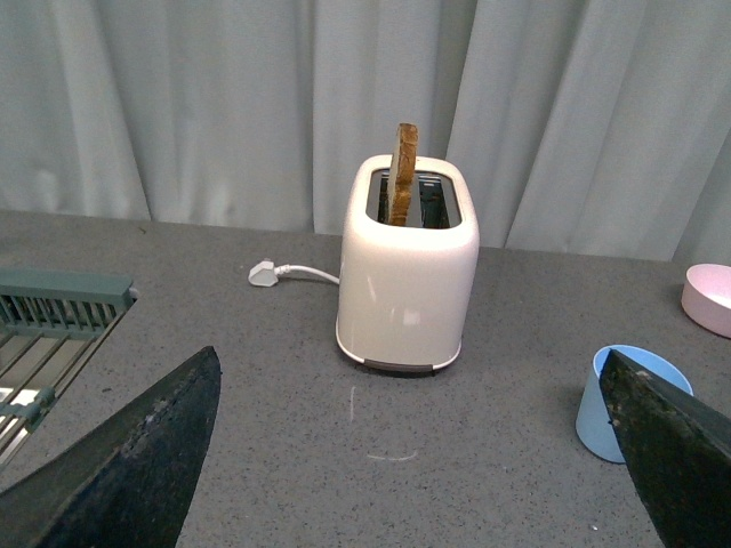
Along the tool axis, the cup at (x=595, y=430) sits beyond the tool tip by 0.20 meters.
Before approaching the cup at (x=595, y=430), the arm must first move 0.20 meters to the right and 0.25 meters down.
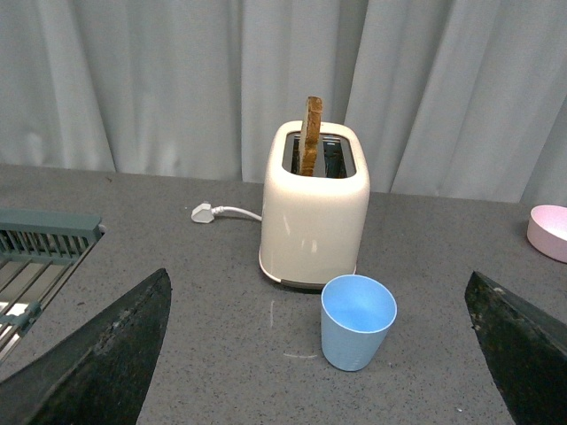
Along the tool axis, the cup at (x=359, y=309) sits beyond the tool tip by 0.22 meters.
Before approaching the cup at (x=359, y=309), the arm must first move 0.08 meters to the right and 0.23 meters down.
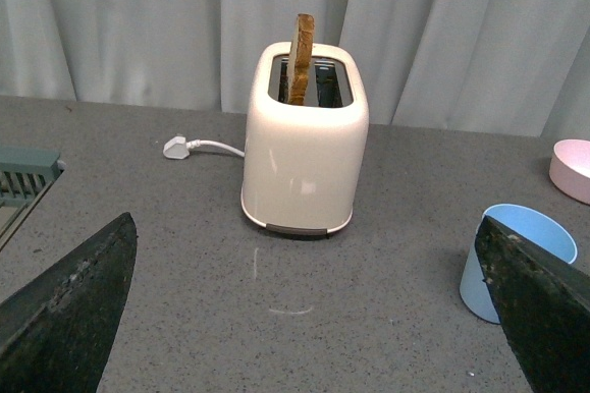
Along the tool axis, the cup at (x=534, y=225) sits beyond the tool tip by 0.23 meters.
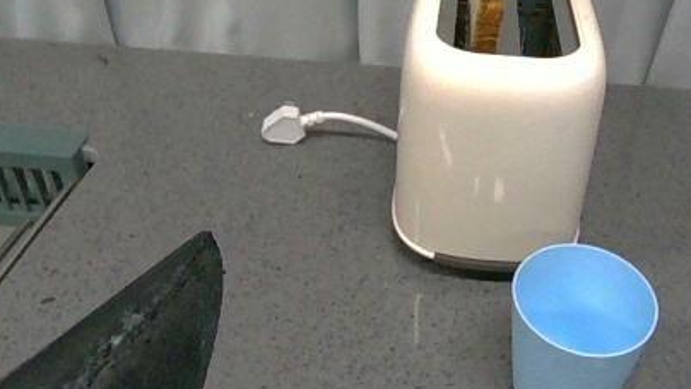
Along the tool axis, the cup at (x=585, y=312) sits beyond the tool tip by 0.22 meters.
